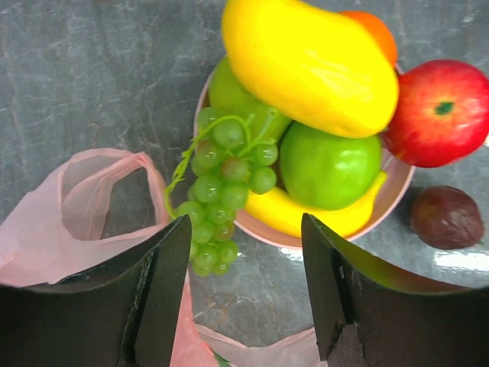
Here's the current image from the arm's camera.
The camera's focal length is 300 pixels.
Query: If this photo were printed and then turned round through a half circle, which side would the plum be on, left or right?
(A) left
(B) right
Result: A
Query: Hand placement for shoving the plum toward the gripper: left or right side of it, from the camera's view?
(A) right
(B) left
Result: A
Query: Which edge of the photo, left or right, is the red apple farther from?
(A) left
(B) right
Result: A
